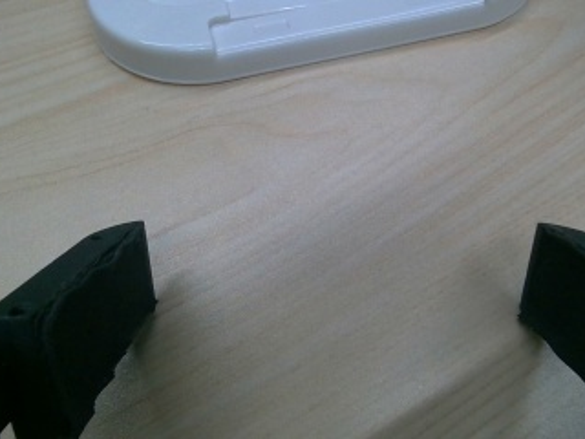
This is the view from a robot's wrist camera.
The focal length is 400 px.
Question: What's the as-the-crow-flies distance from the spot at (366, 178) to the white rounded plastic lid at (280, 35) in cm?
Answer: 5.5

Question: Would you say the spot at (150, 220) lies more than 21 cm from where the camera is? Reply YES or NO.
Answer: NO

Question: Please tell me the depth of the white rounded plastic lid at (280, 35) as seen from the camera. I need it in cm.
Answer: 12.8

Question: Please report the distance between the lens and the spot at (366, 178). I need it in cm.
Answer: 11.5

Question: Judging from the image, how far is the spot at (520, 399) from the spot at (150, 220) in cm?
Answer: 10.2

